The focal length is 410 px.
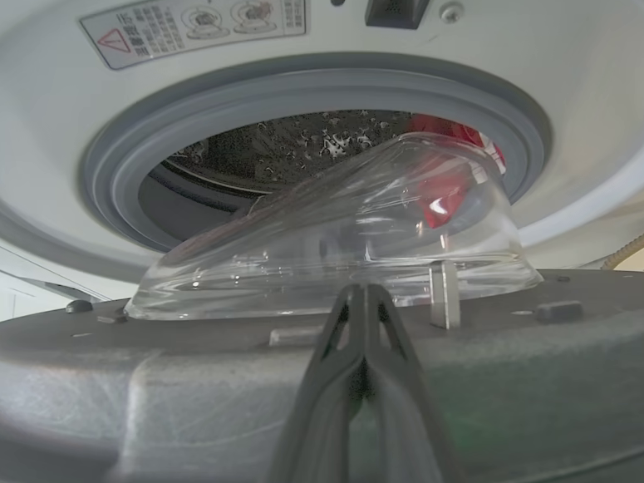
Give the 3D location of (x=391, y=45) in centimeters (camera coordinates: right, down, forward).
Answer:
(2.6, -7.3, 16.2)

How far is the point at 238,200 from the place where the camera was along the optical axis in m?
0.434

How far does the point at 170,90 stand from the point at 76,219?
0.548 feet

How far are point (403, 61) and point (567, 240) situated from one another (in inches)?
10.78

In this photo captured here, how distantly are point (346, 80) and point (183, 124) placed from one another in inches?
3.06

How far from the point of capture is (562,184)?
10.59 inches

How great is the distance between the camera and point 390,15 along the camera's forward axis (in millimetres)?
148

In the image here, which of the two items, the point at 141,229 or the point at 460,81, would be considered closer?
the point at 460,81

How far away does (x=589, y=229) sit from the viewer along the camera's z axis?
1.091 ft

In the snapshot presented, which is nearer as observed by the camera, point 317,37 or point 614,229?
point 317,37

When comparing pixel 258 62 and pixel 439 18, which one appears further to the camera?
pixel 258 62

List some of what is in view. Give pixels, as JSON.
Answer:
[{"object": "glass bowl", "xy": [332, 243]}]

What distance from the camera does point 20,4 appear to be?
12.3 centimetres

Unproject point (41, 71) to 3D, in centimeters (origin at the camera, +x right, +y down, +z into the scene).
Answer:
(-10.5, -6.3, 16.7)

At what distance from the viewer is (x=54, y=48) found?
0.157 metres

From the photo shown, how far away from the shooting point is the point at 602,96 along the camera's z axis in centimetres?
18.3

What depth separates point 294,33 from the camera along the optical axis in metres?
0.158

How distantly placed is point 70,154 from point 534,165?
25.2cm
